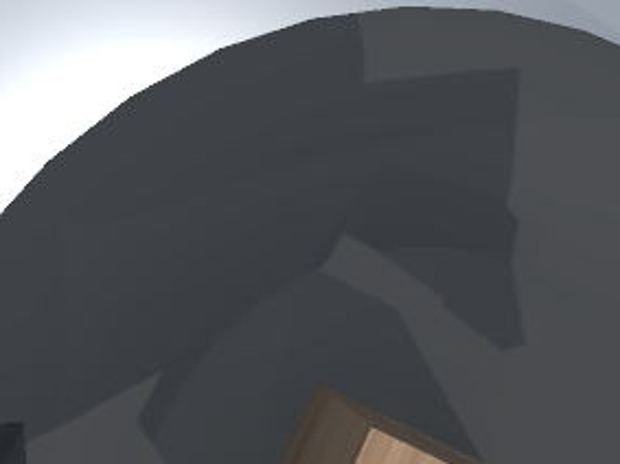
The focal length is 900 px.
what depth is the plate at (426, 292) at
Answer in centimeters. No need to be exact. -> It's 14 cm away.
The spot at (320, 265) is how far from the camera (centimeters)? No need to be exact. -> Depth: 13 cm.
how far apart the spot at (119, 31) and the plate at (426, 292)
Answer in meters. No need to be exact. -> 0.06 m or so.
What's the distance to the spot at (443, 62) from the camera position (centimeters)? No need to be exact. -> 13 cm.
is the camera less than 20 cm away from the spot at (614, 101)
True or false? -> True
